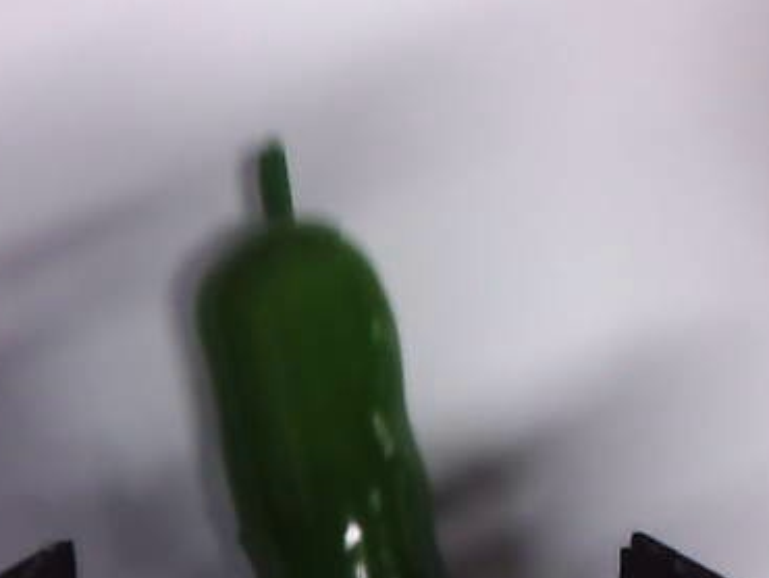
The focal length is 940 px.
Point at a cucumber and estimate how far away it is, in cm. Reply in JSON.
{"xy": [337, 543], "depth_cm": 14.6}
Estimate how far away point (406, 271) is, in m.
0.184
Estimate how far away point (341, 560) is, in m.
0.146
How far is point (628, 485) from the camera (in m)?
0.179
